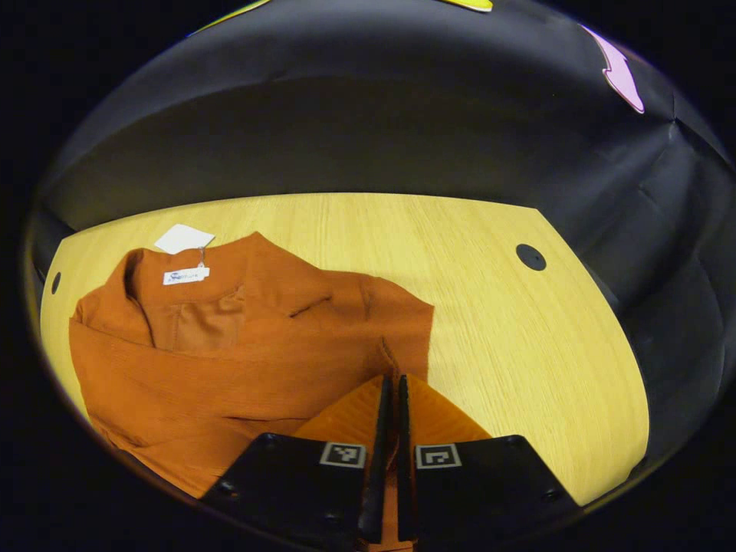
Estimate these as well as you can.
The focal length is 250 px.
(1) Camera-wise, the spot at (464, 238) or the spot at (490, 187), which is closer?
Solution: the spot at (464, 238)
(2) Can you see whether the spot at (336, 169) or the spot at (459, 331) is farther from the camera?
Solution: the spot at (336, 169)
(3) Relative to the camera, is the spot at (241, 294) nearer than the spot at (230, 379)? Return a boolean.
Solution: false
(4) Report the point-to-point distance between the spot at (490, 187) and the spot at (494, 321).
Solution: 26.6 centimetres
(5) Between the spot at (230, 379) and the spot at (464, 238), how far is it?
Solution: 31.6 centimetres
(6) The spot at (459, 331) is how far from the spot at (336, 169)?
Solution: 26.7 centimetres
